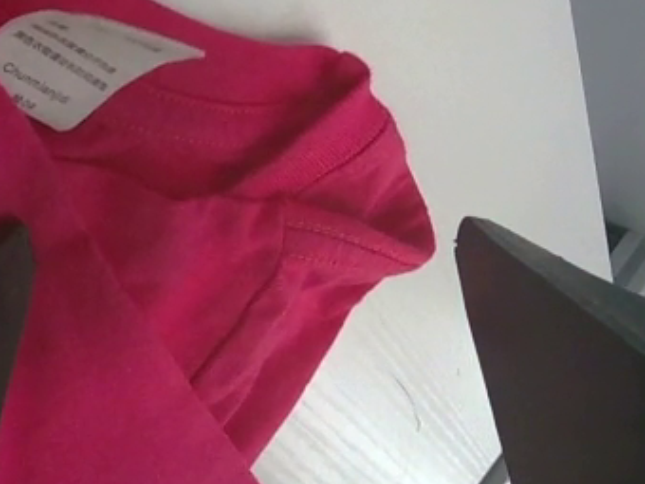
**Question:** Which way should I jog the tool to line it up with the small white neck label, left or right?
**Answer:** Left

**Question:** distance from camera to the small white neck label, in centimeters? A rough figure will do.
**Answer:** 14 cm

